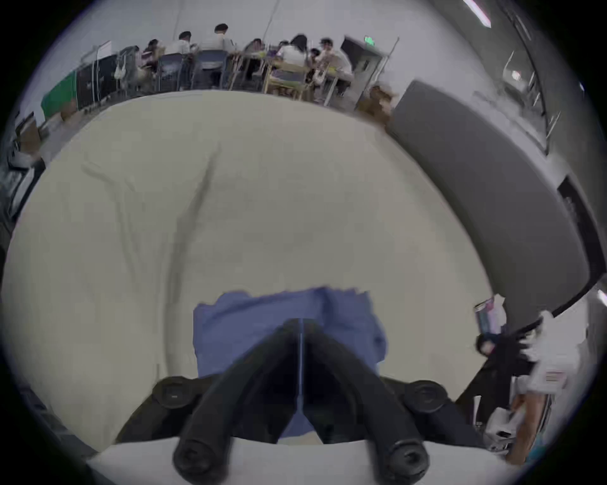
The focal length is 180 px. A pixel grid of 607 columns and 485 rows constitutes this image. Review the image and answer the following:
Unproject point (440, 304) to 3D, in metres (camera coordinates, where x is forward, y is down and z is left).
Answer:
(0.304, 0.134, -0.299)

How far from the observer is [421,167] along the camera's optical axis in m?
0.823

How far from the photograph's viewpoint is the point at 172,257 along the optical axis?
225mm

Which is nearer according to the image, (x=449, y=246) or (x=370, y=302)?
(x=370, y=302)

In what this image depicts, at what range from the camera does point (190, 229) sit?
0.259m

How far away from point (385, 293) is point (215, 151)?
0.512m

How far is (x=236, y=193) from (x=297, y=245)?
163 millimetres

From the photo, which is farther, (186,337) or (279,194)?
(279,194)

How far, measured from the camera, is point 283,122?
2.009 feet

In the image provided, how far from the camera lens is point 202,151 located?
15.19 inches

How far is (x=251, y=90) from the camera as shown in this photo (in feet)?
8.938

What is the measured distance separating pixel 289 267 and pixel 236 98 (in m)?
1.033

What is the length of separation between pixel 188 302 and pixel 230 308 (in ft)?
0.195

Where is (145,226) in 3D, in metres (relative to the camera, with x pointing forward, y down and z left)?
(0.235, -0.029, 0.276)

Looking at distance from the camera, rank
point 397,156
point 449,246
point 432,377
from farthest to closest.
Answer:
point 397,156 → point 449,246 → point 432,377

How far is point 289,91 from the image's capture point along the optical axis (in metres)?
1.968

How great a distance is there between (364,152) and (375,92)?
5713 mm

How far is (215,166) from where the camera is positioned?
0.362m

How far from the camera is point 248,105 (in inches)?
27.21

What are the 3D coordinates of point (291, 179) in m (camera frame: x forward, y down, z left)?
(0.399, -0.148, 0.027)

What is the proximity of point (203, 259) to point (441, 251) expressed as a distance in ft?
1.857

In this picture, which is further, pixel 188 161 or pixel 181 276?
pixel 188 161

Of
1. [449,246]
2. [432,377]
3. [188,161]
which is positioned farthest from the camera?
[449,246]
